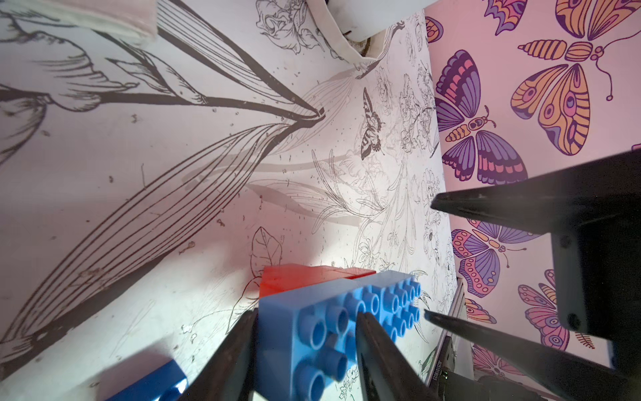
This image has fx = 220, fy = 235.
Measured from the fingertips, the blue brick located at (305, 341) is 21 mm away.
